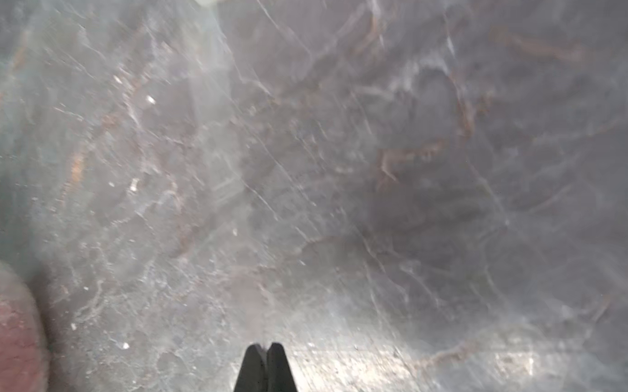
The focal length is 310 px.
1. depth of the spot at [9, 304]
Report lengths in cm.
Looks like 17.8 cm.
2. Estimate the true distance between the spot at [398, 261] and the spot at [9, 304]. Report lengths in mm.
Roughly 248 mm in a straight line.
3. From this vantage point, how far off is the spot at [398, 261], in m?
0.128 m.
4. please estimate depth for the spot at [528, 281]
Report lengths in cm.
I'd say 11.5 cm.
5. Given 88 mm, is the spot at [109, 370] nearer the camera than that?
Nope
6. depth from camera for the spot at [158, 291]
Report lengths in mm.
The camera is 170 mm from the spot at [158, 291].
